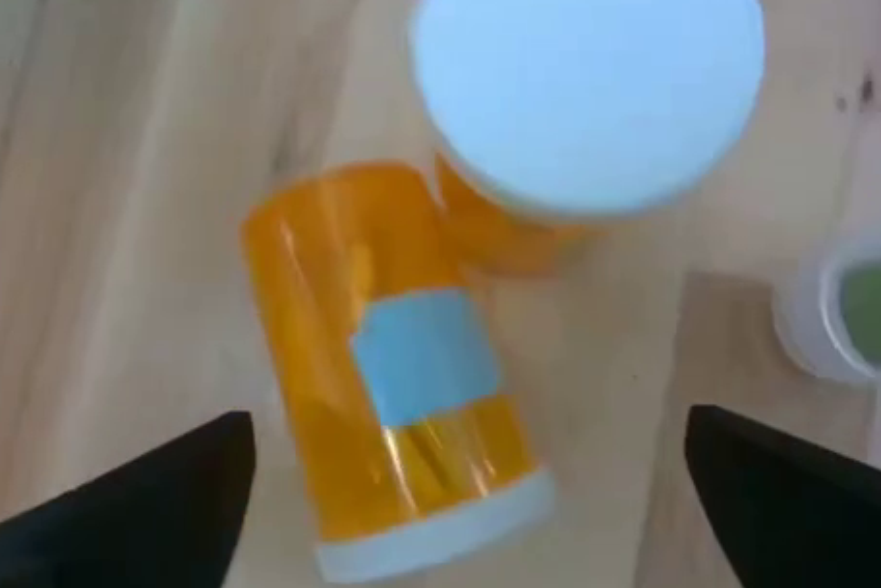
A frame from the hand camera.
Q1. The bottle near x=427, y=476: lateral and vertical shift needed to align the TCP?
A1. Move 0.3 in left and 0.0 in down to align with the bottle near x=427, y=476.

Q2. What distance separates the bottle near x=427, y=476 from the camera?
A2. 3.9 in.

